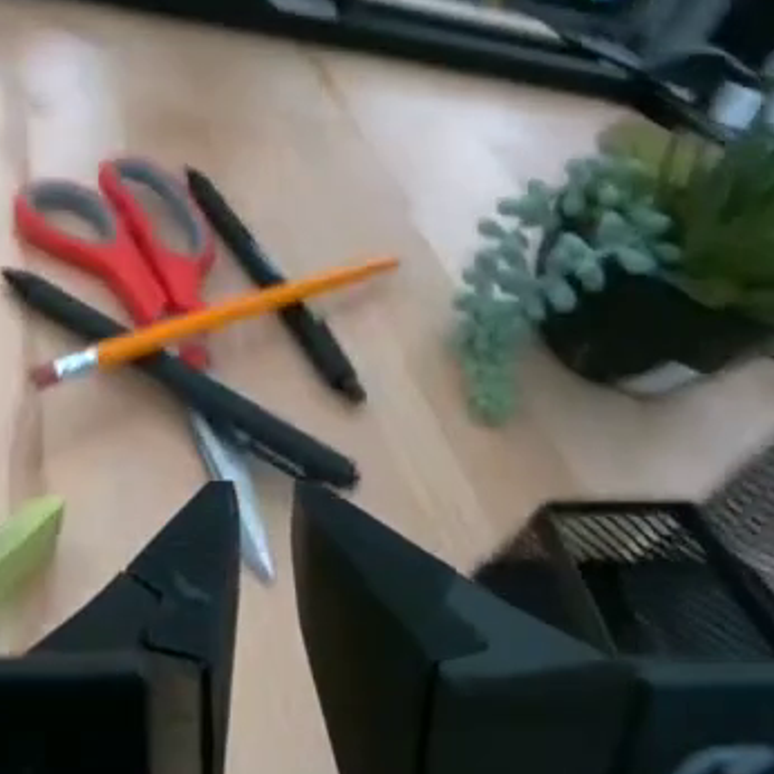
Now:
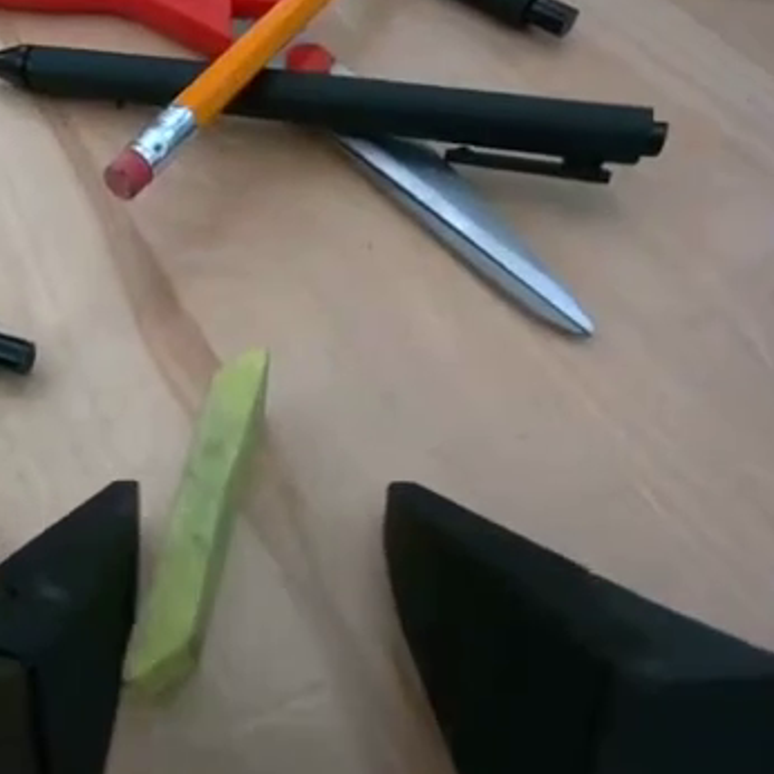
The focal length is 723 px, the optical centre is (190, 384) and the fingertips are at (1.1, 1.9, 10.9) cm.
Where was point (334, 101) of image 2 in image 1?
[190, 385]
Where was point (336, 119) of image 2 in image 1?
[190, 397]
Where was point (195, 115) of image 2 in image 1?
[99, 360]
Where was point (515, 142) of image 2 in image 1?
[280, 450]
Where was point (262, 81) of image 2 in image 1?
[155, 356]
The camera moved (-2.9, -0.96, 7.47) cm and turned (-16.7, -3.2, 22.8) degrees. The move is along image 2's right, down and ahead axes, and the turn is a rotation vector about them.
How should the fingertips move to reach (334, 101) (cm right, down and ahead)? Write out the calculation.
Match in image 1: (190, 385)
Lens distortion: small
Corrected for the turn = (190, 385) rotated by (16.7, 3.2, -22.8) degrees = (188, 165)
Shift in x = 188 − 334 = -146 px
Pixels from centre = 188 − 190 = -2 px
Depth = (focal length × move right − pixels from centre × move ahead) ÷ shift = (723 × (-2.9) − (-2) × 7.47) ÷ (-146) = (-2096.7 − (-14.94)) ÷ (-146) = -2081.76 ÷ (-146) = 14.3 cm
Right of the camera = (x − centre x) × depth ÷ focal length = (334 − 190) × 14.3 ÷ 723 = 2.8 cm
Down from the camera = (y − centre y) × depth ÷ focal length = (101 − 384) × 14.3 ÷ 723 = -5.6 cm
Offset = (right, down, depth) − fingertips = (2.8, -5.6, 14.3) − (1.1, 1.9, 10.9) = (1.7, -7.5, 3.4) cm
Would closing now pinch that exact spot? no
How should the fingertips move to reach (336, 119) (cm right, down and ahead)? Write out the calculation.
Match in image 1: (190, 397)
Lens distortion: small
Corrected for the turn = (190, 397) rotated by (16.7, 3.2, -22.8) degrees = (193, 177)
Shift in x = 193 − 336 = -143 px
Pixels from centre = 193 − 190 = 3 px
Depth = (focal length × move right − pixels from centre × move ahead) ÷ shift = (723 × (-2.9) − 3 × 7.47) ÷ (-143) = (-2096.7 − 22.41) ÷ (-143) = -2119.11 ÷ (-143) = 14.8 cm
Right of the camera = (x − centre x) × depth ÷ focal length = (336 − 190) × 14.8 ÷ 723 = 3.0 cm
Down from the camera = (y − centre y) × depth ÷ focal length = (119 − 384) × 14.8 ÷ 723 = -5.4 cm
Offset = (right, down, depth) − fingertips = (3.0, -5.4, 14.8) − (1.1, 1.9, 10.9) = (1.9, -7.3, 3.9) cm
Would closing now pinch that exact spot? no
